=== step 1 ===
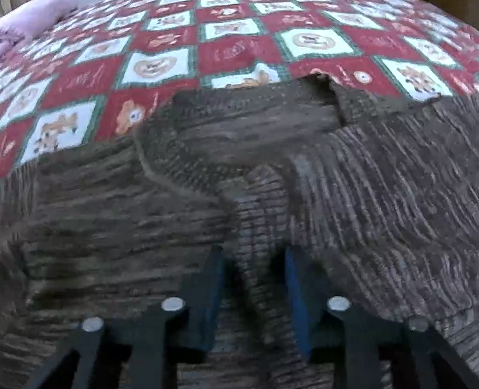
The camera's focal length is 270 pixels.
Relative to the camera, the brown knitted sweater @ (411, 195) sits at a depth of one hundred twenty-seven millimetres.
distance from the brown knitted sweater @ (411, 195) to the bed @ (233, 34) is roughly three hundred eleven millimetres
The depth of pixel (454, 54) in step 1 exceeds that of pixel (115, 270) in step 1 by one hundred fifty-nine millimetres.
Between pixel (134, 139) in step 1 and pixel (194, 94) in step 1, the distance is sixty-one millimetres.
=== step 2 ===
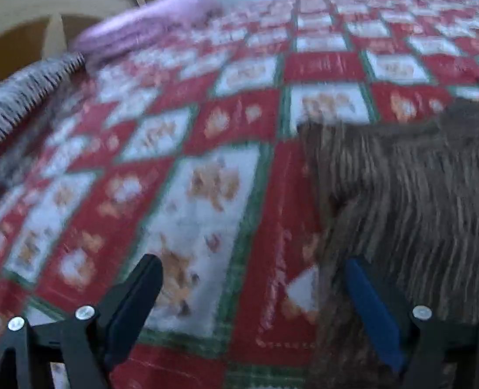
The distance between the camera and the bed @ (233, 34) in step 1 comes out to three hundred nineteen millimetres.
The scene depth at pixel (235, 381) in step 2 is one hundred eight millimetres.
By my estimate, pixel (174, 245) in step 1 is one hundred thirty-two millimetres from the camera.
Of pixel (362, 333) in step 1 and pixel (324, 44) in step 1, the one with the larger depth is pixel (324, 44) in step 1.
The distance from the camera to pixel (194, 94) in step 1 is two hundred four millimetres.
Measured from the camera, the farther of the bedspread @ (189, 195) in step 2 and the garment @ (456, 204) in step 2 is the bedspread.
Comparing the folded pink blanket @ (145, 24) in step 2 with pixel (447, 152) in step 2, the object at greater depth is the folded pink blanket @ (145, 24) in step 2.
